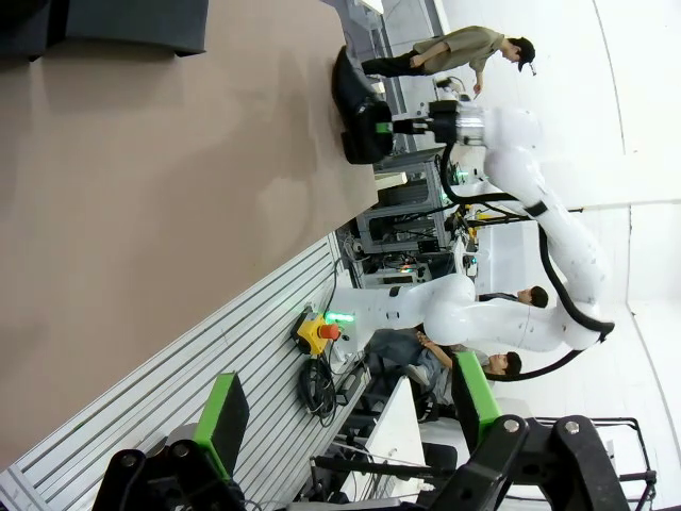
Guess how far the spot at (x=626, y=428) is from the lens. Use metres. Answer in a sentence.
The spot at (x=626, y=428) appears at a camera distance of 2.310 m.
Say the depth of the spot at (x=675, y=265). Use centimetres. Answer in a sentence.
Along the camera's viewing axis, the spot at (x=675, y=265) is 311.9 cm out.
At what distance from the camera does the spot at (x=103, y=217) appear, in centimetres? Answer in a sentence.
The spot at (x=103, y=217) lies at roughly 38.6 cm from the camera.
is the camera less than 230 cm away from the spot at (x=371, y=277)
Nope
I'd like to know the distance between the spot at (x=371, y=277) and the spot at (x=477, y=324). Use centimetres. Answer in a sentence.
The distance separating the spot at (x=371, y=277) and the spot at (x=477, y=324) is roughly 216.9 cm.
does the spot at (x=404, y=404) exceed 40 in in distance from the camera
Yep
